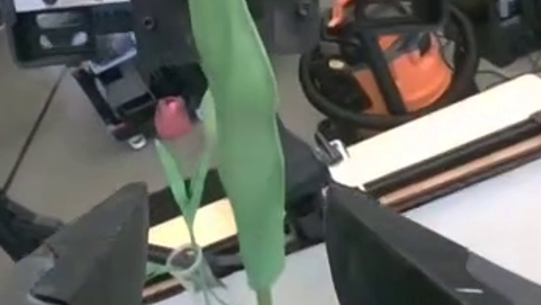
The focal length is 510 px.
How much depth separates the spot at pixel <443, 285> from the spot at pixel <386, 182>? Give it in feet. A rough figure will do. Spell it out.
two feet
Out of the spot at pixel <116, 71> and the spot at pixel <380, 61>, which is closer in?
the spot at pixel <380, 61>
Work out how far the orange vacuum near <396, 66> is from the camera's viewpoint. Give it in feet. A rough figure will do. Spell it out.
six feet
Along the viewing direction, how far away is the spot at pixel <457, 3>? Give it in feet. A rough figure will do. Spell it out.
eight feet
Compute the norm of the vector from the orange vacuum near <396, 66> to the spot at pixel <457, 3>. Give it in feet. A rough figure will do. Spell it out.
two feet
